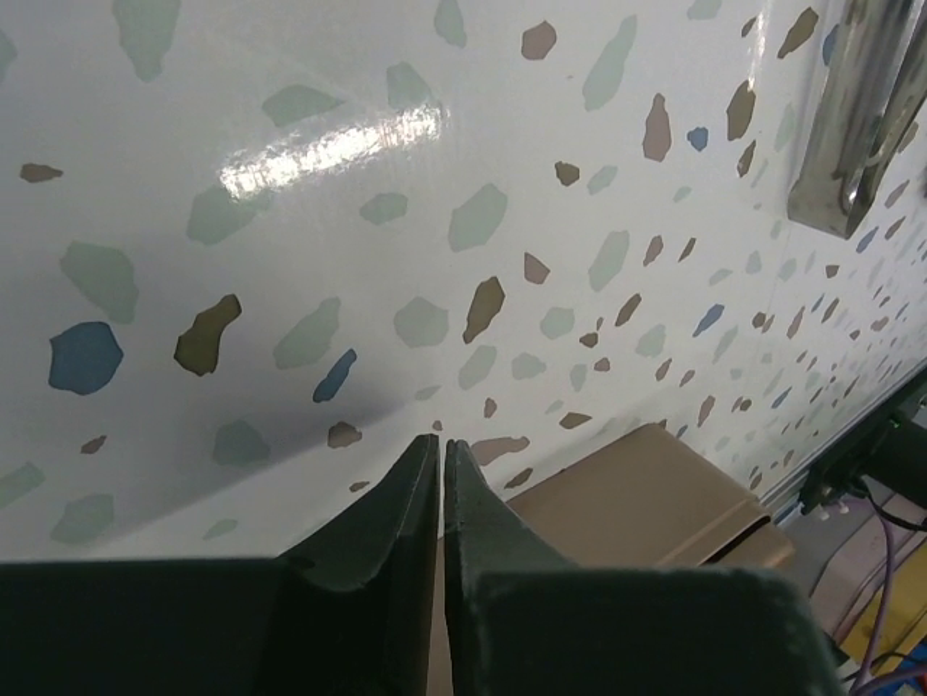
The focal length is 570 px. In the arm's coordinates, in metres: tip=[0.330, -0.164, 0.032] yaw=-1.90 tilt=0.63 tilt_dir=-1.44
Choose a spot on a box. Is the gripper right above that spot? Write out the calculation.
Box: pixel (652, 500)
Where the gripper would land: (405, 405)
Offset right in the image ≈ 0.091 m
Offset up in the image ≈ -0.069 m
Image right, in the arm's axes = (cos(yaw), sin(yaw)) = (cos(-1.90), sin(-1.90)) = (-0.323, -0.946)
Image up, in the arm's axes = (-sin(yaw), cos(yaw)) = (0.946, -0.323)
Move = offset right · image right + offset up · image up = 0.091 · (-0.323, -0.946) + (-0.069) · (0.946, -0.323) = (-0.095, -0.064) m
Target = tip + move = (0.330, -0.164) + (-0.095, -0.064) = (0.235, -0.228) m
Length of the move = √((-0.095)² + (-0.064)²) = 0.115 m
Lined up (within 0.02 m)? 0.115 ≥ 0.02, so no
